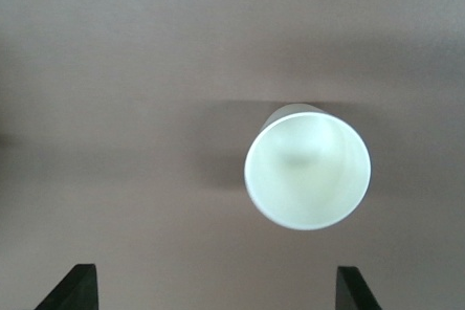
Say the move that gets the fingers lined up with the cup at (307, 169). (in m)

right: 0.064 metres and up: 0.019 metres

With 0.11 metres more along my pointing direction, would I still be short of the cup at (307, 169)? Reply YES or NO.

YES

